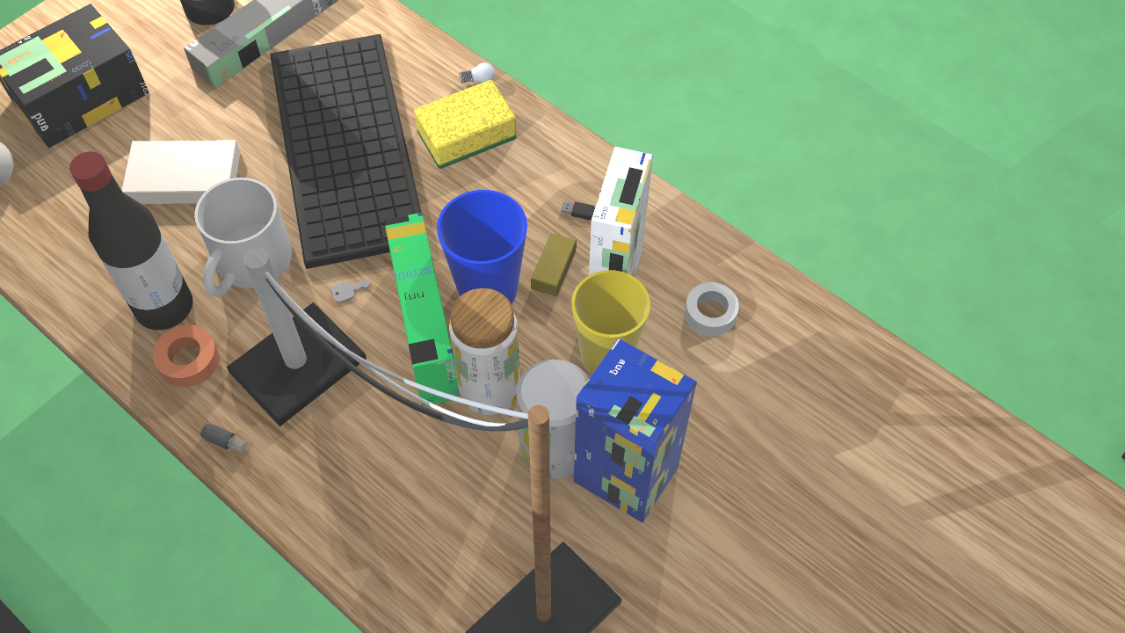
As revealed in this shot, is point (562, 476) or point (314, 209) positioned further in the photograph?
point (314, 209)

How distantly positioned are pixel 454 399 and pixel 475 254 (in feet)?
1.402

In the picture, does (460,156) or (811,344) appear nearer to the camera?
(811,344)

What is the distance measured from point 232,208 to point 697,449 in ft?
1.766

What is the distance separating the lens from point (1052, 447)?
1.145 meters

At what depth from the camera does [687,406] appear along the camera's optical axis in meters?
1.001

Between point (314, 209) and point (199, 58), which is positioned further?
point (199, 58)

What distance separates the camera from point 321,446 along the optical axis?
1.142 metres

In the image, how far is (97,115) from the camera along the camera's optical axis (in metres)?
1.338

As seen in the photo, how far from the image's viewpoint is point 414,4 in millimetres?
2311

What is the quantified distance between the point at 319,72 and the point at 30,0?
125.8cm

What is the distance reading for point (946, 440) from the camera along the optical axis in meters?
1.149

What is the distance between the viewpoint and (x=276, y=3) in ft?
4.564

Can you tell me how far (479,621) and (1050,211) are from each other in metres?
1.449

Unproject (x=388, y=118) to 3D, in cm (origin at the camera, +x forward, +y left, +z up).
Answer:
(132.8, 19.5, 22.1)

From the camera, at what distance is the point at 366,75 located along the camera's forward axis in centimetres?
136.5

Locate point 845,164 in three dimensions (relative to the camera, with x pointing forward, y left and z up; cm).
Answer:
(211.6, -50.2, 26.9)
